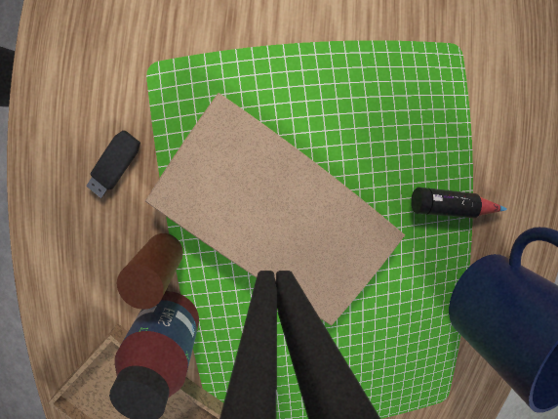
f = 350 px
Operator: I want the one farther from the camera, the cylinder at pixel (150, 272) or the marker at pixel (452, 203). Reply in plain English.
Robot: It would be the marker.
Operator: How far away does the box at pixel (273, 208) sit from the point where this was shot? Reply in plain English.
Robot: That's 206 mm.
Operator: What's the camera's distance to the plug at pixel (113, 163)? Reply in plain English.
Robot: 206 mm or so.
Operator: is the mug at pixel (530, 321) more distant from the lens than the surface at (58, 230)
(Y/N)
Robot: N.
